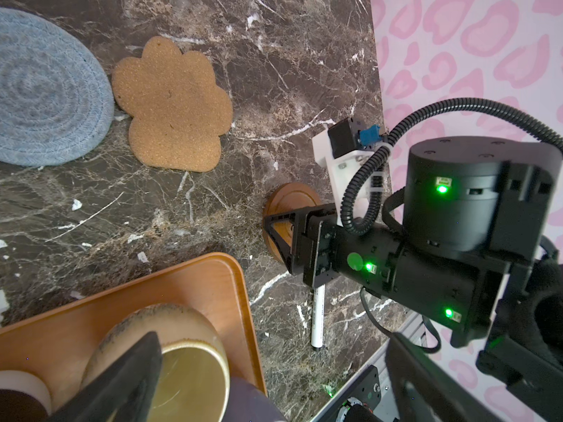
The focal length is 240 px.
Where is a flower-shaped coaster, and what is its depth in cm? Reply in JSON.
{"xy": [173, 106], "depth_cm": 24.1}
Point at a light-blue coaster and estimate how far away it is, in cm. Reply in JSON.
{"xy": [19, 87], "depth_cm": 17.8}
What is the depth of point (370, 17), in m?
0.456
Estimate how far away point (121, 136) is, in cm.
22.1
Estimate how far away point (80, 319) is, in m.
0.199
